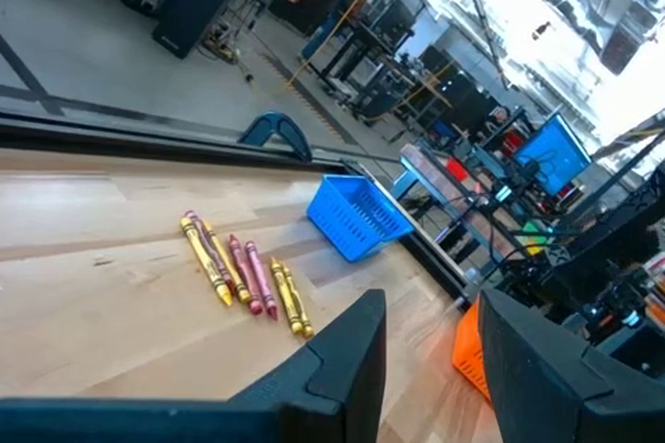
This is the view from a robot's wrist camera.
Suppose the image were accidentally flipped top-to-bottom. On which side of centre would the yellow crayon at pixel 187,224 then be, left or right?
left

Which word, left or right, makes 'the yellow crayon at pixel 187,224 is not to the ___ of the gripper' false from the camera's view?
left

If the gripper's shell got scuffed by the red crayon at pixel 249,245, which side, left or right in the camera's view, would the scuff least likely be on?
right

